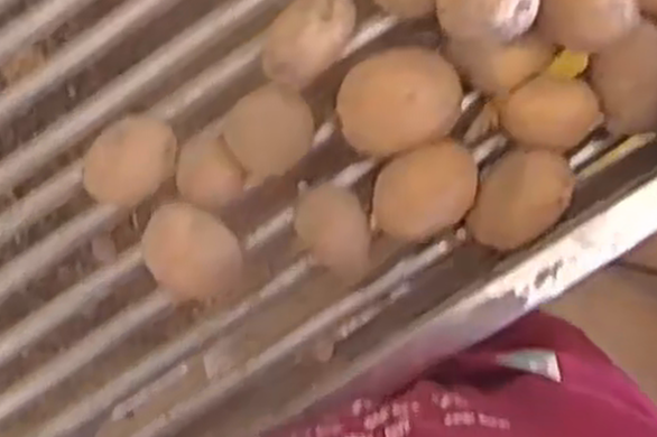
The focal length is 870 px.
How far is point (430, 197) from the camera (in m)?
0.511
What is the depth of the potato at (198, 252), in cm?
56.1
